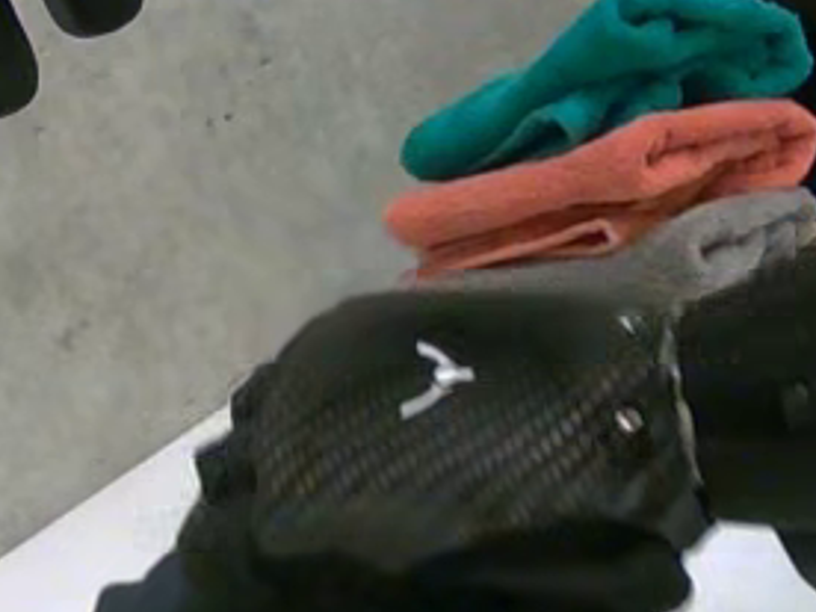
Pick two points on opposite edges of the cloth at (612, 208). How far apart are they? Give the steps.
Actual size ≈ 5.5 cm
Edge pixels: (593, 143), (624, 245)
Size in pixels = √((624 - 593)² + (245 - 143)²) = 107 px
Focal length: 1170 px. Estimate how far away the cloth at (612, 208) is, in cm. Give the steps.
Distance = focal length · actual size / size in pixels = 1170 · 5.5 / 107 = 60.1 cm
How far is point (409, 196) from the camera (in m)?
0.71
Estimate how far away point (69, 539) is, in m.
0.74
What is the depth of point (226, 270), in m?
0.94
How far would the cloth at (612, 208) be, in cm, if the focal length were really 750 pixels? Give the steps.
Distance = focal length · actual size / size in pixels = 750 · 5.5 / 107 = 38.6 cm
